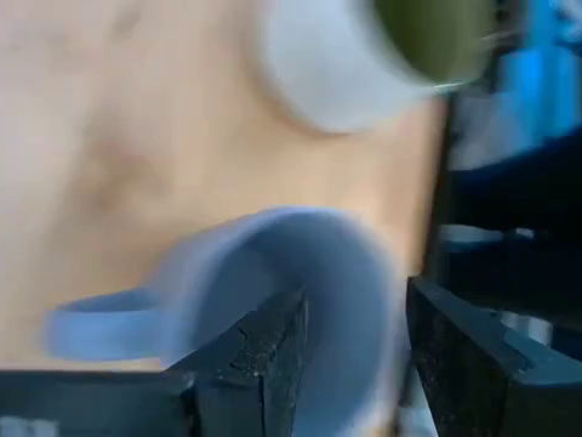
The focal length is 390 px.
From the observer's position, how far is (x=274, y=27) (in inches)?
8.85

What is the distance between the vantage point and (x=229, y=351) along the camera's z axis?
65mm

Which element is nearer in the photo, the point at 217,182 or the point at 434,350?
the point at 434,350

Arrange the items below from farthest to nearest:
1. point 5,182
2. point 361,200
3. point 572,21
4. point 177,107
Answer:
point 572,21 > point 361,200 > point 177,107 > point 5,182

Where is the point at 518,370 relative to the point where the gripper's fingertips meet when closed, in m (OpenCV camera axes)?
(0.016, 0.003, -0.052)

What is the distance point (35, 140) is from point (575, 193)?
2.186ft

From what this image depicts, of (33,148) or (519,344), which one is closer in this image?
(519,344)

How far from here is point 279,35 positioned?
22.4cm

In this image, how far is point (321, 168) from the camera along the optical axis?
0.876 ft

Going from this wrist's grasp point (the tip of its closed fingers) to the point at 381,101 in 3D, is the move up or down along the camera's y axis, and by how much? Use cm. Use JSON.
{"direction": "up", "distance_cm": 8.4}

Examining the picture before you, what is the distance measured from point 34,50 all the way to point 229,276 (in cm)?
14.0

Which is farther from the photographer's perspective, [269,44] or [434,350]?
[269,44]

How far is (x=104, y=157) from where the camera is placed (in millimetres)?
199

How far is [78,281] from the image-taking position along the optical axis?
0.626 feet

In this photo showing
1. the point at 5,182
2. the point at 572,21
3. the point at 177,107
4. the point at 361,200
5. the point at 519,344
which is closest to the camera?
the point at 519,344

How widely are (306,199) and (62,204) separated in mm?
136

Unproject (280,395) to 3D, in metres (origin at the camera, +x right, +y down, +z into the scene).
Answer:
(-0.002, 0.032, 0.070)

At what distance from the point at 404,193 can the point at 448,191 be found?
0.155 feet

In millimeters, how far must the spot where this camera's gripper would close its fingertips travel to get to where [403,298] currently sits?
214

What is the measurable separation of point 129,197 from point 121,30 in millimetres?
84

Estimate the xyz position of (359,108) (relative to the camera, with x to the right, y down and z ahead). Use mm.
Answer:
(40, -64, 226)

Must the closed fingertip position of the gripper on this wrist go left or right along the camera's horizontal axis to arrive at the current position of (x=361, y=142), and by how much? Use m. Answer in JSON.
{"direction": "right", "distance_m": 0.034}

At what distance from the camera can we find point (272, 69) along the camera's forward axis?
0.241 meters

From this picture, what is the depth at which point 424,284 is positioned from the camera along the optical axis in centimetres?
9.7

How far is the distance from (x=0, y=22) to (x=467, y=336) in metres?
0.220

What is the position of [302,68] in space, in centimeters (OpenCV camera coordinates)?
(0.7, -8.3, 21.9)

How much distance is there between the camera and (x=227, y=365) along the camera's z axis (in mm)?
60
